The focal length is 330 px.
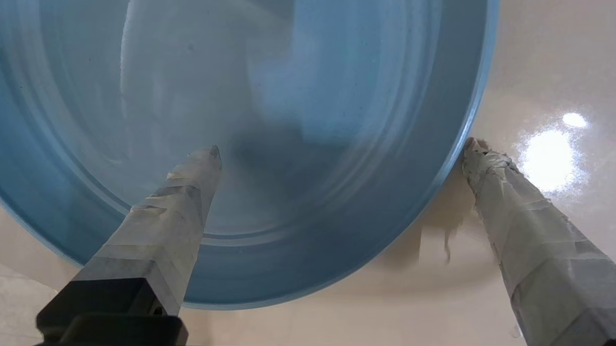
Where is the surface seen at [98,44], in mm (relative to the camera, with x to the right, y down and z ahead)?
(-91, -56, 146)

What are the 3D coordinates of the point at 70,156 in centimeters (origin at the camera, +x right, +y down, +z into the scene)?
(-10.3, -0.7, 14.7)

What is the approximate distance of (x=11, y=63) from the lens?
0.140 m

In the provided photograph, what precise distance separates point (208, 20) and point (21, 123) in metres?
0.089

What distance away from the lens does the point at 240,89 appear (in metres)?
0.143

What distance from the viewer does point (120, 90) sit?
0.491 ft

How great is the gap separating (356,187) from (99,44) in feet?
0.415

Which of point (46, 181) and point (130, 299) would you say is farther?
point (46, 181)

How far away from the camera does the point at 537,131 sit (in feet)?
0.462

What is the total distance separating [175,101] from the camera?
0.149 meters

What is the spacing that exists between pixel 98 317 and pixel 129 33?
0.408 feet

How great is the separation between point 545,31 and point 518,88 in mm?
23

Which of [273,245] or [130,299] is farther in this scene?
[273,245]

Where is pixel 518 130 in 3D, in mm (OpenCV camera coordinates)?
(93, -19, 143)

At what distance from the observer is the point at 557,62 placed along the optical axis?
0.132m

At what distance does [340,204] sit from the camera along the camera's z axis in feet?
0.436

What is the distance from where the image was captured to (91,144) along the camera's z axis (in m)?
0.149

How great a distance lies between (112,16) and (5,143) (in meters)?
0.067

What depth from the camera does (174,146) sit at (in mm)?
152

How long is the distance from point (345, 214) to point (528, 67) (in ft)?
0.324

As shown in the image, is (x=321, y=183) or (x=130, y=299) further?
(x=321, y=183)
